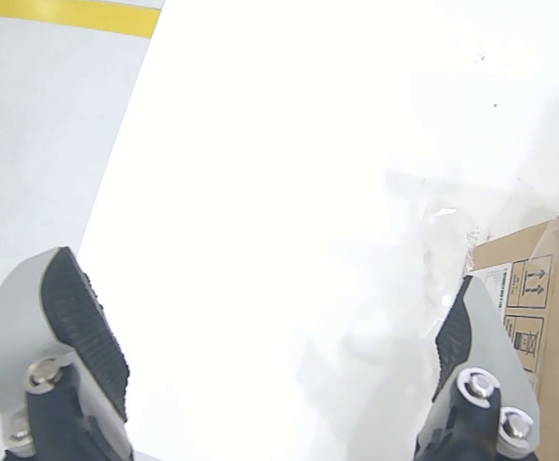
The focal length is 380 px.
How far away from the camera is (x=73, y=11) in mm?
1215

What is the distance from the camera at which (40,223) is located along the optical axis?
1097mm

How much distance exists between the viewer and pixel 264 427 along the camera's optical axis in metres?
0.36

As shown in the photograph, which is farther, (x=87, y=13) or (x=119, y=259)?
(x=87, y=13)

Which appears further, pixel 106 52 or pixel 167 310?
pixel 106 52

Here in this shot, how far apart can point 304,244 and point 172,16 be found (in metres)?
0.32

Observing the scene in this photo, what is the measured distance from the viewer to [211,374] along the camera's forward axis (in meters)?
0.38

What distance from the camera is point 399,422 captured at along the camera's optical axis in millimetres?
349

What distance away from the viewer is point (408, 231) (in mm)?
383

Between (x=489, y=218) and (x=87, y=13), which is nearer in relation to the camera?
(x=489, y=218)

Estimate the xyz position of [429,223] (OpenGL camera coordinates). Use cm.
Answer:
(15.2, 0.7, -38.3)

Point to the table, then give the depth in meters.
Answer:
(291,119), 0.419 meters

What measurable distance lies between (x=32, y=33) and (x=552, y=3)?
4.681 ft

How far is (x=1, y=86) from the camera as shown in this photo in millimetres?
1194

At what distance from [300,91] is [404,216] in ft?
0.58

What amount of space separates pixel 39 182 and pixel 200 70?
935 millimetres

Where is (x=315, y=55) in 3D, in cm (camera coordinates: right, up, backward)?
(4.0, 19.3, -42.9)

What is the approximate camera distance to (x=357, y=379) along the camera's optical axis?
0.36m
